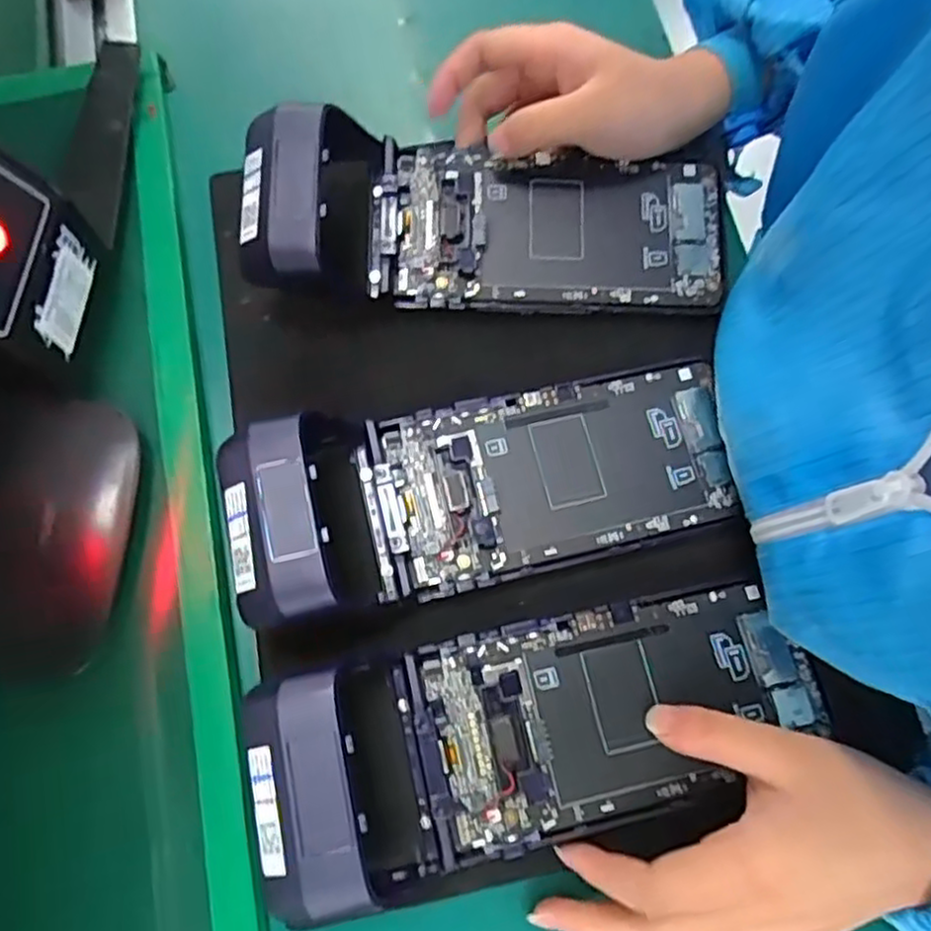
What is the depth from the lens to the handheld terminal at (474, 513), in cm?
28.6
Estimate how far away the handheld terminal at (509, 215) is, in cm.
33.4
